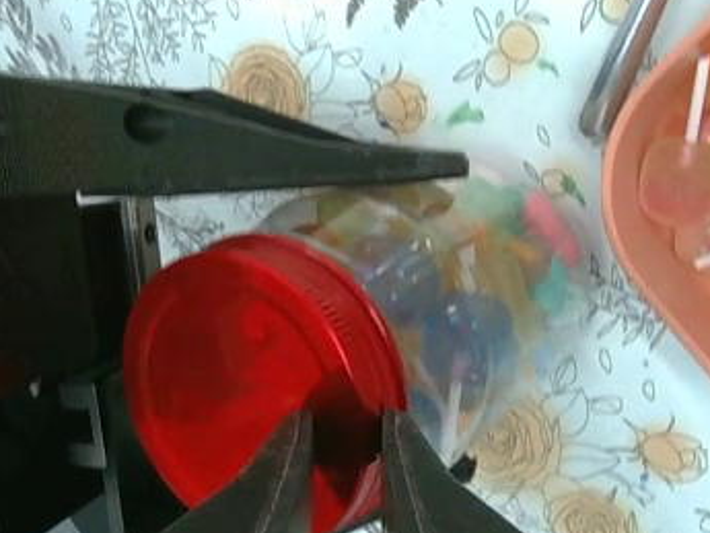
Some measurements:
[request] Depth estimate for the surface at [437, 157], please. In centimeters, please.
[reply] around 19.1 cm
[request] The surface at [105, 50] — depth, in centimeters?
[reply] around 33.6 cm
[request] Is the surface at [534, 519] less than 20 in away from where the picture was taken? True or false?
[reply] true
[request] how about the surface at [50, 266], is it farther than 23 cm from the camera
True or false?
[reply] false
